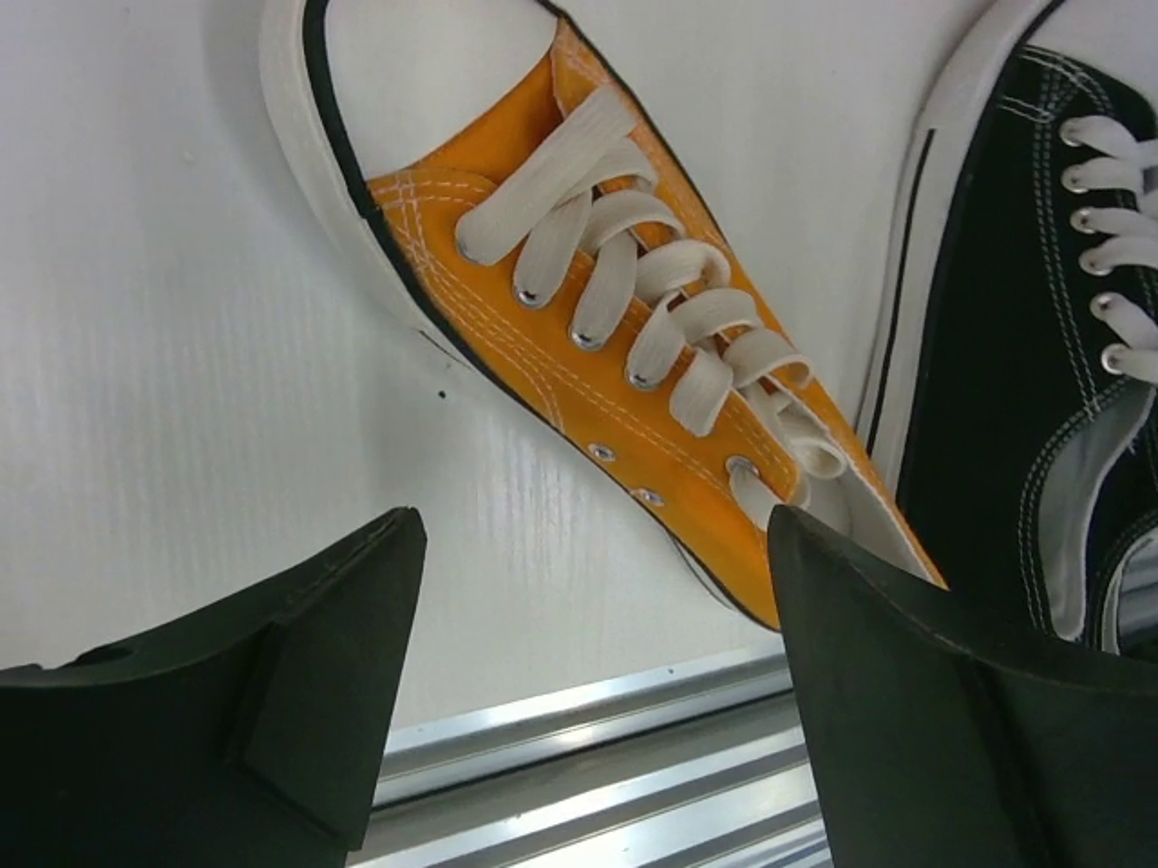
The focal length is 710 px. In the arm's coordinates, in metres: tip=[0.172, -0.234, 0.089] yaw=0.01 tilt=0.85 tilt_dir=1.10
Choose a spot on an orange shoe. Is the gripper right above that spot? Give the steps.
Orange shoe: pixel (473, 154)
Going straight down, the gripper lands at: (480, 468)
Offset right in the picture ≈ -0.015 m
Offset up in the picture ≈ 0.079 m
Picture right, in the arm's axes = (cos(yaw), sin(yaw)) = (cos(0.01), sin(0.01)) = (1.000, 0.010)
Picture up, in the arm's axes = (-sin(yaw), cos(yaw)) = (-0.010, 1.000)
Move = offset right × picture right + offset up × picture up = -0.015 × (1.000, 0.010) + 0.079 × (-0.010, 1.000) = (-0.016, 0.079) m
Goal = tip + move = (0.172, -0.234) + (-0.016, 0.079) = (0.156, -0.155) m
Length of the move = √((-0.016)² + 0.079²) = 0.081 m
Lined up (within 0.02 m)? 0.081 ≥ 0.02, so no
